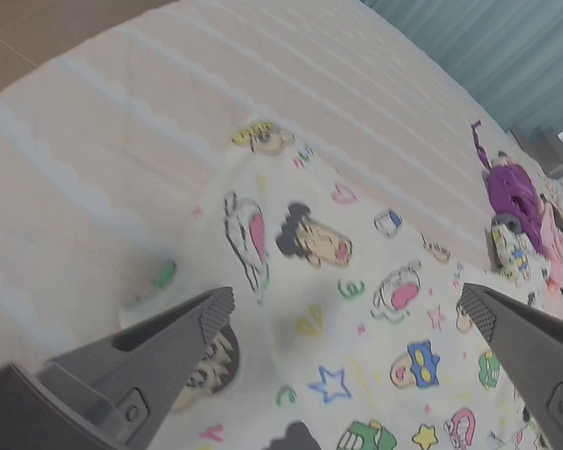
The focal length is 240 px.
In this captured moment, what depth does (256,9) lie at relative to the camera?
1.002 ft

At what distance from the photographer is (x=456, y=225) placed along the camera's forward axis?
0.274 meters

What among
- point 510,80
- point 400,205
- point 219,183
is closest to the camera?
point 219,183

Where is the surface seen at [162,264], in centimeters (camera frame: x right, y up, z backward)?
(-7.0, -2.4, -14.4)

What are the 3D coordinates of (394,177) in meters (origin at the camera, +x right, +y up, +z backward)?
(0.132, 0.053, -0.260)

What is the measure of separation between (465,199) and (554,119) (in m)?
1.859

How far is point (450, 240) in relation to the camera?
25.6 cm

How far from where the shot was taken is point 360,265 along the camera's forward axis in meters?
0.184

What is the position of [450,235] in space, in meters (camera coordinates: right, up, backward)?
(0.210, -0.022, -0.261)

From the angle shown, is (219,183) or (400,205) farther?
(400,205)

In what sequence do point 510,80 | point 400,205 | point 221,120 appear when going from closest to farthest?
point 221,120 < point 400,205 < point 510,80

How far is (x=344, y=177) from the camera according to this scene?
22.5 cm

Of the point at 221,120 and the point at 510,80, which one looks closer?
the point at 221,120

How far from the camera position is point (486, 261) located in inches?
10.72

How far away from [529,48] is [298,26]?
4.869 feet

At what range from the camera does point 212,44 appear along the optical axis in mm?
232

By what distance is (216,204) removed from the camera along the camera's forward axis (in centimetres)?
16.9

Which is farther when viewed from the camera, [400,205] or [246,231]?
[400,205]

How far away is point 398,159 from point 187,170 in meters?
0.245

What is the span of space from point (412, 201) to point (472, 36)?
52.91 inches

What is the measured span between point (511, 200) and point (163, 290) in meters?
0.550

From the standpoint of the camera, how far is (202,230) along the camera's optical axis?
0.159 metres

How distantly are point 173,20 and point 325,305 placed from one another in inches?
13.36
